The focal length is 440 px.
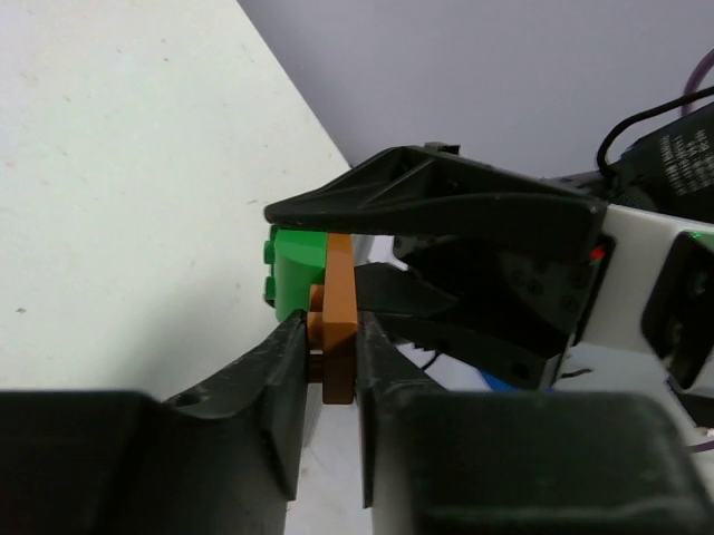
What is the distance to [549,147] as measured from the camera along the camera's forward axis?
668 millimetres

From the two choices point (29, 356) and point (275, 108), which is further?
point (275, 108)

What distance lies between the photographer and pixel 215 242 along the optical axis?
1.389ft

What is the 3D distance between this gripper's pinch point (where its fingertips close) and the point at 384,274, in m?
0.07

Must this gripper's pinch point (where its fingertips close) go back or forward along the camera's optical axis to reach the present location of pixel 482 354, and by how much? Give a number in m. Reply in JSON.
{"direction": "forward", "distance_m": 0.034}

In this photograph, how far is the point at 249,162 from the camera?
1.626ft

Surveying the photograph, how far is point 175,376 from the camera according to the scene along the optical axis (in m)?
0.35

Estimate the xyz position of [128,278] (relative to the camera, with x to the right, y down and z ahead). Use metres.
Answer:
(-0.171, 0.005, 0.339)

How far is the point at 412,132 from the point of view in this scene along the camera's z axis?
27.50 inches

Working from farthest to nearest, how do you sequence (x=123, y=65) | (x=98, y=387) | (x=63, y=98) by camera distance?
(x=123, y=65) → (x=63, y=98) → (x=98, y=387)

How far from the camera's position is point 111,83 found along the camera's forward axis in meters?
0.37

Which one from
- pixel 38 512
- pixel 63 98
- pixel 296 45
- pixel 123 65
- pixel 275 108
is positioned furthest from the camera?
pixel 296 45

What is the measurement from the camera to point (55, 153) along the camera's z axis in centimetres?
31.6

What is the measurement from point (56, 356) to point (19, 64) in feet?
0.70

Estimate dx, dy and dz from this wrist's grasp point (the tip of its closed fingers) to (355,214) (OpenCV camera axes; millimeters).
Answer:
(8, -39, 21)

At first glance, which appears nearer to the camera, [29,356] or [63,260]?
[29,356]

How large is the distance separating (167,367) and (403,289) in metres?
0.23

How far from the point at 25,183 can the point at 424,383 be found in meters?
0.33

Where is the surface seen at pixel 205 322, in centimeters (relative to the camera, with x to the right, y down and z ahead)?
(-12.7, 4.5, 38.8)

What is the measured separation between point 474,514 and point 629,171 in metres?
0.23

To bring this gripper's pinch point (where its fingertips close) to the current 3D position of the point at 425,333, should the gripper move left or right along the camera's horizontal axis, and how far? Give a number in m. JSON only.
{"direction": "right", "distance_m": 0.038}

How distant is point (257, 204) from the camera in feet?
1.60

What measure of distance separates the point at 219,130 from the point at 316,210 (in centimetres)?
34.4

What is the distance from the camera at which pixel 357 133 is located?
2.356 ft

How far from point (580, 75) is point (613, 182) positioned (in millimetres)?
469

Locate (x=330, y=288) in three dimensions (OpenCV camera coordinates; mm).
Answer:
(-5, 5, 135)

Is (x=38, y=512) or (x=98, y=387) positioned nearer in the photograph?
(x=38, y=512)
